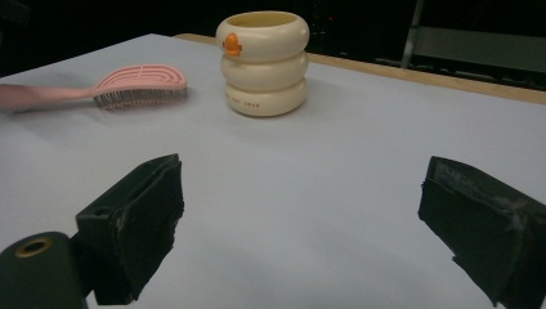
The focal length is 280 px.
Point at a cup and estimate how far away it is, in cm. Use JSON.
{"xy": [264, 61], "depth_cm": 28.5}
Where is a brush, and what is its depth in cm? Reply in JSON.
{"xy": [138, 80], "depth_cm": 34.9}
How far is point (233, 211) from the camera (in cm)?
21.7
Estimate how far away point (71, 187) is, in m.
0.25
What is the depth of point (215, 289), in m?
0.17
